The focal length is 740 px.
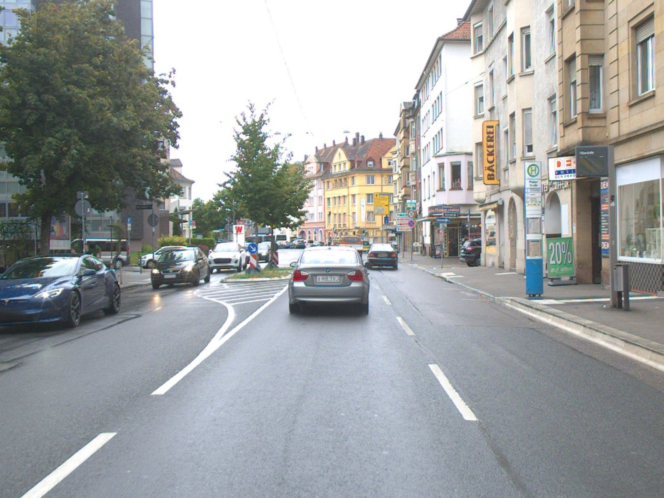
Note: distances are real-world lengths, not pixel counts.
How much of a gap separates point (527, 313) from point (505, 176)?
18.8 m

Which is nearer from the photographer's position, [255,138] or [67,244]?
[255,138]

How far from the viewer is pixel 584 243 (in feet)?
80.2

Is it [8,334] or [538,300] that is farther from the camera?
[538,300]

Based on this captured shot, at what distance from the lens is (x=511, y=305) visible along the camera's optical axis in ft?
63.3

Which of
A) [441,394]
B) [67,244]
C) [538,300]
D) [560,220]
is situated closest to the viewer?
[441,394]

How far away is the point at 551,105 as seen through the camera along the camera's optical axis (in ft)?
90.5

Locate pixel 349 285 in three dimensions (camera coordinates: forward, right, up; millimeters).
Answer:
(15043, 365, -693)

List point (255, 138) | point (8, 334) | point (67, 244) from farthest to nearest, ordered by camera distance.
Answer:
1. point (67, 244)
2. point (255, 138)
3. point (8, 334)

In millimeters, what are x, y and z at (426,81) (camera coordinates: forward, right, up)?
(69199, 8837, 15008)

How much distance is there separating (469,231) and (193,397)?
48017 millimetres

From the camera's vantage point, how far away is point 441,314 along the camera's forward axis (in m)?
16.3

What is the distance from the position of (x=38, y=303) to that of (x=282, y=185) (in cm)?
1714

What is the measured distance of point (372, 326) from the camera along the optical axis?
1374cm

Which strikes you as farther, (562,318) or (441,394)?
(562,318)

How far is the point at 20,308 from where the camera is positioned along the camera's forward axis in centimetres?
1449

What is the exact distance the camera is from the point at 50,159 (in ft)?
93.4

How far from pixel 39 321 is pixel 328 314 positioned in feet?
18.8

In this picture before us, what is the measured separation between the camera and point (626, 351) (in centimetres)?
1116

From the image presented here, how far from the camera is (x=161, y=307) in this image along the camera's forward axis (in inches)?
770

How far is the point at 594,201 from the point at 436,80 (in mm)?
40009

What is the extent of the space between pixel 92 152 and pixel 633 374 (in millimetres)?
25051

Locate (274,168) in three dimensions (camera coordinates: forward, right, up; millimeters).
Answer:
(30582, -2372, 3141)
